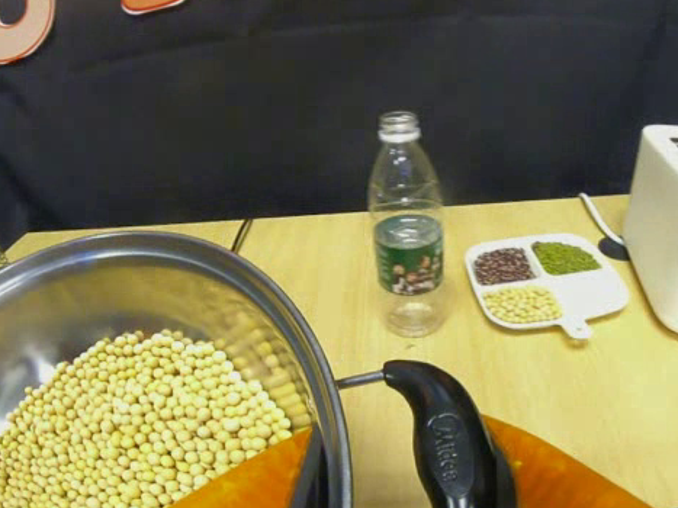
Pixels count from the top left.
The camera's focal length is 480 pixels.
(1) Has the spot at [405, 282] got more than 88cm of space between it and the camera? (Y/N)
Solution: N
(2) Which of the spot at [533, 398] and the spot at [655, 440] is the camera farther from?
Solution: spot at [533, 398]
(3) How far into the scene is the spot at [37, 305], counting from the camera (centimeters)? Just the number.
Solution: 23.0
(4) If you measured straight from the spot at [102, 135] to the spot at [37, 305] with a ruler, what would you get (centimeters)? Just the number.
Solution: 54.8
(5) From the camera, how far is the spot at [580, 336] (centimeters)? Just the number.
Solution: 36.2
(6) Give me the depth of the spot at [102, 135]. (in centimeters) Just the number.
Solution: 67.0
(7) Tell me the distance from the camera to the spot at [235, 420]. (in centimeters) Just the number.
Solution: 20.0
